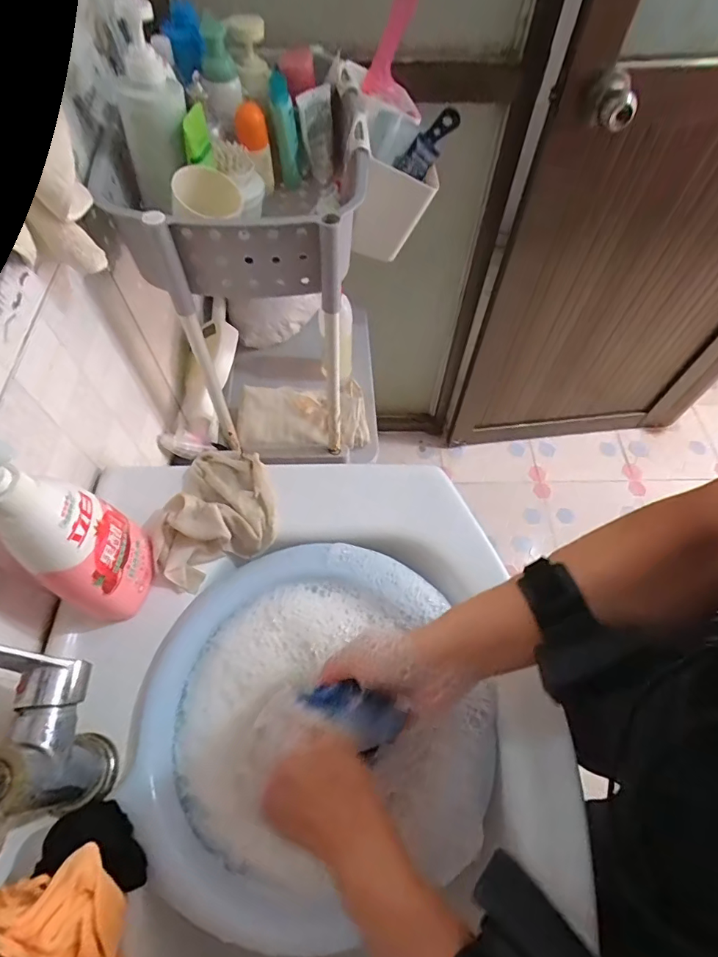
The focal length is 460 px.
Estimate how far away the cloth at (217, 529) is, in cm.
47.8
